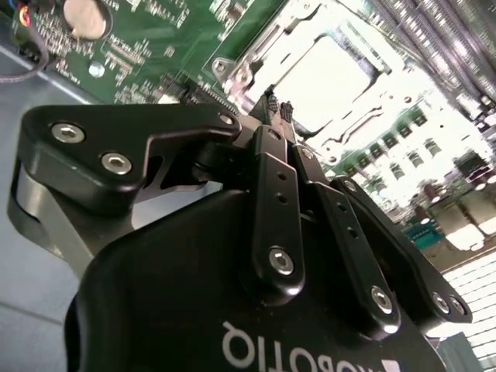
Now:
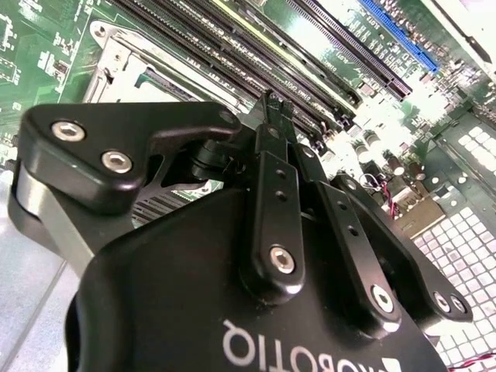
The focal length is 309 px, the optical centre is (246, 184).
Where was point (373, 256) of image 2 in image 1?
on the gripper
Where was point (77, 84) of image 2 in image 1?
[244, 32]
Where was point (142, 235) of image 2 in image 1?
on the gripper
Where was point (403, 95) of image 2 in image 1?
out of view
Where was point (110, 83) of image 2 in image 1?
[287, 32]
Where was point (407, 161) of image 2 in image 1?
out of view
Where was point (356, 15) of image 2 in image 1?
out of view
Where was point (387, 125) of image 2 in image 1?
out of view
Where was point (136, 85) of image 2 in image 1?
[314, 39]
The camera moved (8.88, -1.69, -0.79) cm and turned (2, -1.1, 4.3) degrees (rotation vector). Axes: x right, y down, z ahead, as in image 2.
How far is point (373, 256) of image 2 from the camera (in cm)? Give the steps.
Match in image 1: it moves with the camera, so can't triangulate
Depth by eye ≈ 8.9 cm
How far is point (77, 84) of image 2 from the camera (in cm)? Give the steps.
Match in image 1: (244, 32)
Lens distortion: small
Without the rotation = (244, 32) rotated by (-2, 1.1, -4.3) degrees = (239, 46)
Shift in x = 239 - 77 = 162 px
Pixels from centre = 239 - 246 = -7 px
Depth = (focal length × move right - pixels from centre × move ahead) / shift = (309 × 8.88 - (-7) × (-0.79)) / 162 = (2743.92 - 5.53) / 162 = 2738.39 / 162 = 16.9 cm
